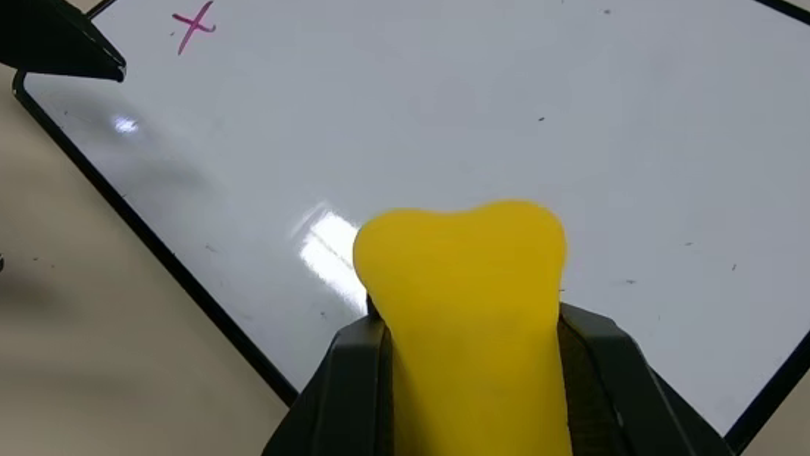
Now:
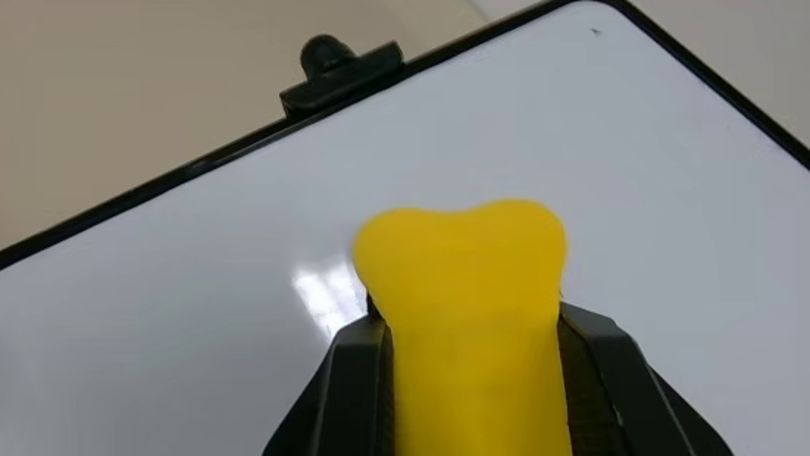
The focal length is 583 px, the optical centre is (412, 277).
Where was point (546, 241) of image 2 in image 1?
moved
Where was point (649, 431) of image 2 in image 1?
on the gripper
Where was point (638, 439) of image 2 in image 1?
on the gripper
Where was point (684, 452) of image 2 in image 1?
on the gripper
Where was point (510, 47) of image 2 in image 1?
out of view
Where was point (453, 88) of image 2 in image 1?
out of view
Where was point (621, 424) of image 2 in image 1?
on the gripper
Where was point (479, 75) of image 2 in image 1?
out of view
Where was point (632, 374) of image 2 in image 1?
on the gripper
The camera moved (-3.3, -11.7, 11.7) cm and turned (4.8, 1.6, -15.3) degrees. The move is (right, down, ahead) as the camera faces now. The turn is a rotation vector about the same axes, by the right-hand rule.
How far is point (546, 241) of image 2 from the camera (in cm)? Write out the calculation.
In image 1: it moved, so can't triangulate
Depth by eye ≈ 10.2 cm
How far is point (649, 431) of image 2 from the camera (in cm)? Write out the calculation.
In image 1: it moves with the camera, so can't triangulate
Depth by eye ≈ 6.6 cm
